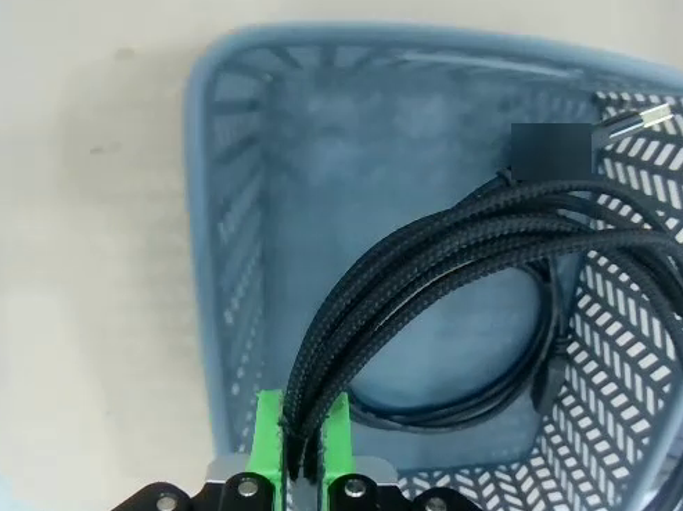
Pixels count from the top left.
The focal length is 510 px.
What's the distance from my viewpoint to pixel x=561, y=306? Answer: 30.8 centimeters
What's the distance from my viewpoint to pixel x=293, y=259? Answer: 31.0 centimeters
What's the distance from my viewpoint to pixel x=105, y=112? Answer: 27.5 centimeters
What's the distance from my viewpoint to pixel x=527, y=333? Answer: 31.8 centimeters
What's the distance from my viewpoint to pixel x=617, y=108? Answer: 24.8 centimeters
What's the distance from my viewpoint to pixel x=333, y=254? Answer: 30.9 centimeters
